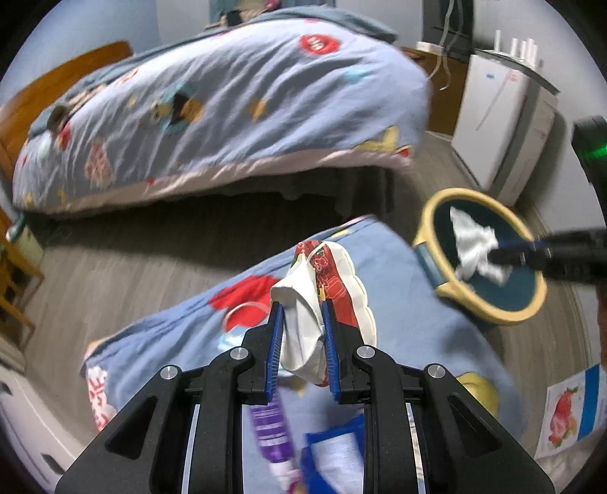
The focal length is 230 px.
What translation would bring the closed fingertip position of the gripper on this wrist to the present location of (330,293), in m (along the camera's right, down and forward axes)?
(0.017, -0.009, 0.013)

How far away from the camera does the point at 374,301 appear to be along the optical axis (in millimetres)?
269

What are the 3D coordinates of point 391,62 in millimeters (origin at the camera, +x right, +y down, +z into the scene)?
(141, -304, 265)

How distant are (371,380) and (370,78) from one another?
1.195 ft

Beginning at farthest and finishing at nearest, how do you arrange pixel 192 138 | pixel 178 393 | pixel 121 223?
pixel 121 223 > pixel 192 138 > pixel 178 393

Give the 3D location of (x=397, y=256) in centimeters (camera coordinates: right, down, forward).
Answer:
(12.7, 0.7, 30.1)

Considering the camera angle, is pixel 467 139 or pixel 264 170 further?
pixel 467 139

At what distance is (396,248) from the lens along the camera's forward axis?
1.014 feet

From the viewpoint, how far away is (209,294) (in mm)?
272

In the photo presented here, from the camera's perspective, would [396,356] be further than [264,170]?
No

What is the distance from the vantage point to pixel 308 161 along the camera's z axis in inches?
13.59

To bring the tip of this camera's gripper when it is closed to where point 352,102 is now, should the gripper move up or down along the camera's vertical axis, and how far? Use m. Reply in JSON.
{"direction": "up", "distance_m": 0.247}

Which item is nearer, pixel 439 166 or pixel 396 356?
pixel 396 356

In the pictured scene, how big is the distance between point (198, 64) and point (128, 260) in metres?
0.625

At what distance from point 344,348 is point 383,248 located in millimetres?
253

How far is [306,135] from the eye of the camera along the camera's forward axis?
32.4 centimetres

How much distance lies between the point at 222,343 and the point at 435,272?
265 mm

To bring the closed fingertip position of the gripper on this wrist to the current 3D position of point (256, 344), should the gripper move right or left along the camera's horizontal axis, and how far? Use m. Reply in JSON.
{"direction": "left", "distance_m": 0.018}

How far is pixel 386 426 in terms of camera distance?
0.043m

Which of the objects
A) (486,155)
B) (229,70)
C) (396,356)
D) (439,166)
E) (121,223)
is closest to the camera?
(396,356)

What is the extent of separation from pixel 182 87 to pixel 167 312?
43.5 cm

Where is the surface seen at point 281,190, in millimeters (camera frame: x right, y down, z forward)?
(-50, -132, 500)

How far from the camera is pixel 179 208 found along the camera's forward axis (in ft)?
2.435

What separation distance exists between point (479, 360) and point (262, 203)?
68.8cm

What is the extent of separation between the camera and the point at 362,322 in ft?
0.476

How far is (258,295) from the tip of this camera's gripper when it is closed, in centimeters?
15.5

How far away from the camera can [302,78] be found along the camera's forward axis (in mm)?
308
